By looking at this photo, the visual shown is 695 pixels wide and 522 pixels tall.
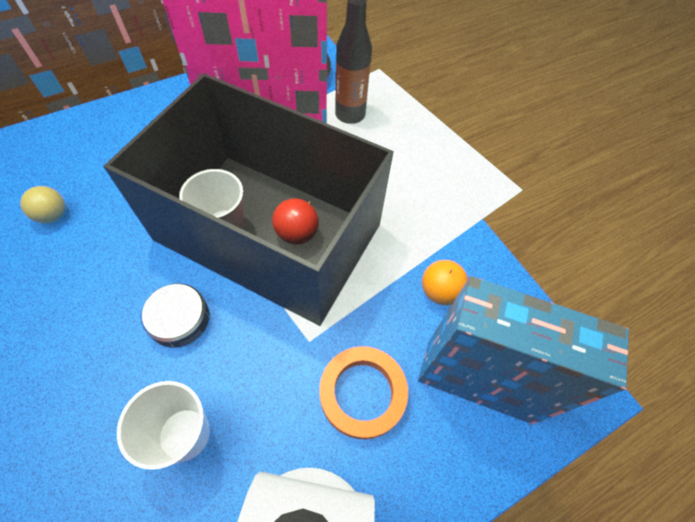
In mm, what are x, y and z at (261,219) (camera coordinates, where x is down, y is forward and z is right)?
(-67, 692, -138)

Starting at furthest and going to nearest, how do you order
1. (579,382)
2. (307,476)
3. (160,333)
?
1. (160,333)
2. (307,476)
3. (579,382)

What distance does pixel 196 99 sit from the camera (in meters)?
0.61

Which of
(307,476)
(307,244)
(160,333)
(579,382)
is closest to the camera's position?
(579,382)

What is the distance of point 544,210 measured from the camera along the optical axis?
181.5 cm

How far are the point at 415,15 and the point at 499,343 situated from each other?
2563 millimetres

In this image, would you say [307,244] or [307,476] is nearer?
[307,476]

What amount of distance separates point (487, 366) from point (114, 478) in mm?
453

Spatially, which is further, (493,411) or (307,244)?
(307,244)

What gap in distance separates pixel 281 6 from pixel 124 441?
0.55 metres

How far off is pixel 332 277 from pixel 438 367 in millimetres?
168

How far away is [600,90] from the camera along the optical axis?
2213 millimetres

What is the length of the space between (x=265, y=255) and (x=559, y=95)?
7.275 ft

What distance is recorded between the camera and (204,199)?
2.164 ft

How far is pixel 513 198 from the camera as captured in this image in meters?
1.84

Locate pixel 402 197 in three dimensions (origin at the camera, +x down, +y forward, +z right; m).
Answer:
(-0.109, 0.731, 0.094)

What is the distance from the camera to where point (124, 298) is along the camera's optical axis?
2.033ft

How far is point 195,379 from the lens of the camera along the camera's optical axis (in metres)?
0.57

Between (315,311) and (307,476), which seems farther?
(315,311)

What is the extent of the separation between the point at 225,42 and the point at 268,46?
0.06 meters

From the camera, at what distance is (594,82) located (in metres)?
2.24

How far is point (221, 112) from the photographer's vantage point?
0.66m

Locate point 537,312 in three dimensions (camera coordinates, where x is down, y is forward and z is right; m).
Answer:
(0.050, 0.414, 0.183)
